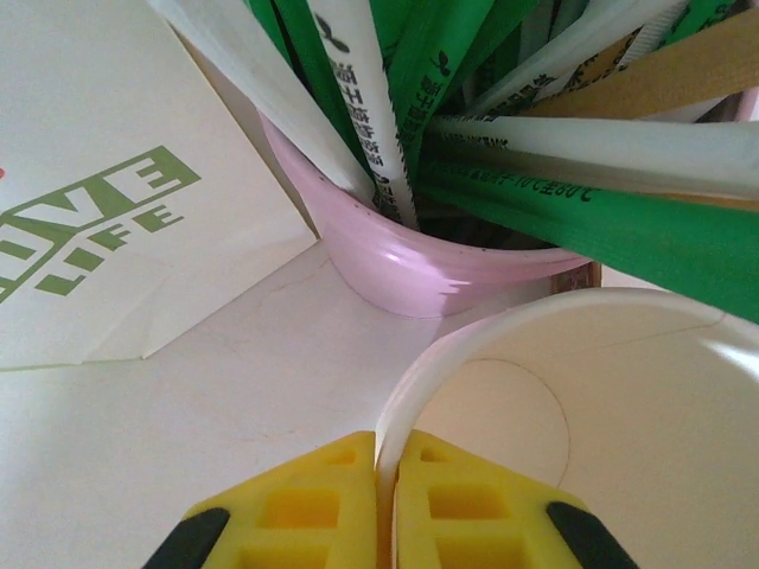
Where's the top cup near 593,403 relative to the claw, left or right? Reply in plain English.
Right, no doubt.
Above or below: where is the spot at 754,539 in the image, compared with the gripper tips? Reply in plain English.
In the image, the spot at 754,539 is below the gripper tips.
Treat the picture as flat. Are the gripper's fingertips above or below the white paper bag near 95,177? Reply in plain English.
The gripper's fingertips appear below the white paper bag near 95,177 in the picture.
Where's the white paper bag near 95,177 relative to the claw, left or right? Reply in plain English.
Left, no doubt.
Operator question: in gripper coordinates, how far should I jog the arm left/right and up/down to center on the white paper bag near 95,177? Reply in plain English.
Go 2.6 inches left and 1.9 inches up.
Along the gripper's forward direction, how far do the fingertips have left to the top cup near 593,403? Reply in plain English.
The top cup near 593,403: 1.3 inches.
